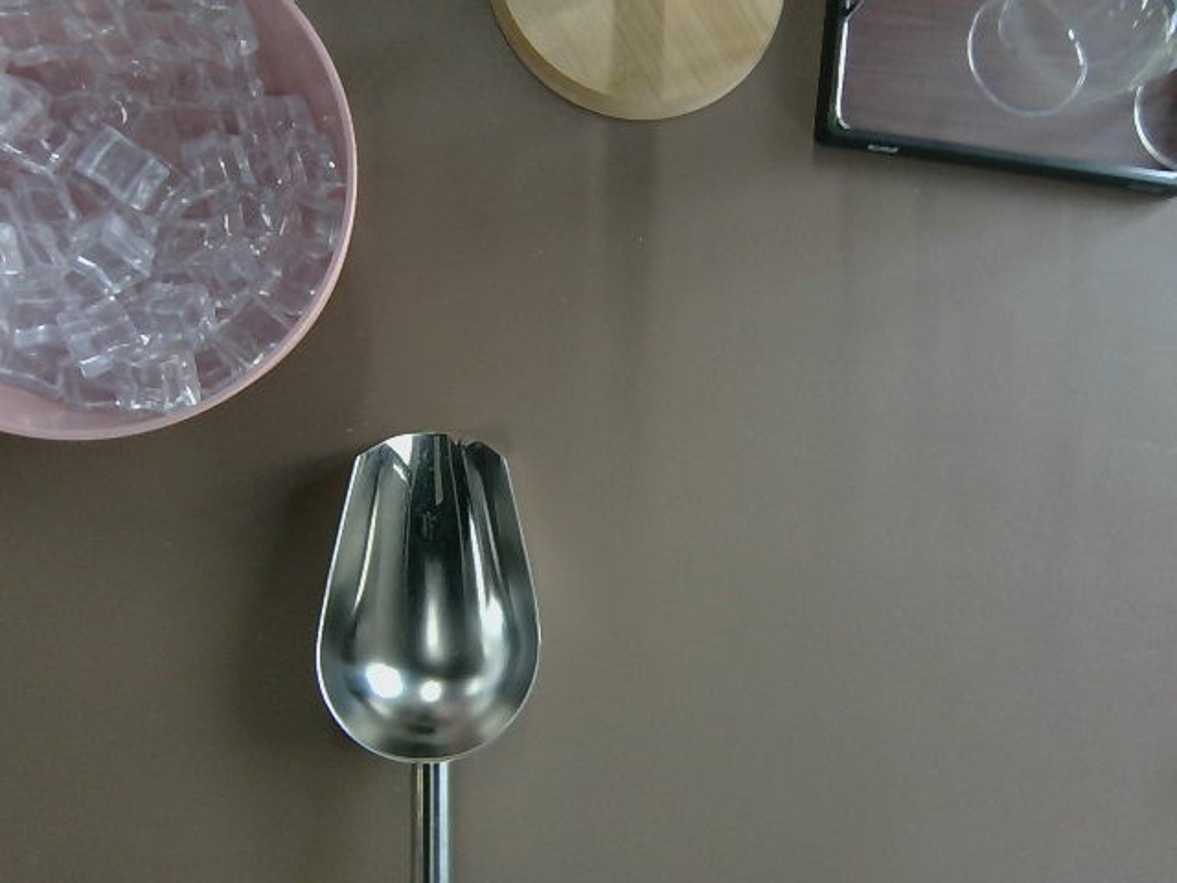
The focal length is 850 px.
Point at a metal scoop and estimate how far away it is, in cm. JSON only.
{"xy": [431, 624], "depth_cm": 39.1}
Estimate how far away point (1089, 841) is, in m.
0.455
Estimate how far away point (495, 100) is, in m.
0.424
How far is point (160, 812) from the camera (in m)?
0.401
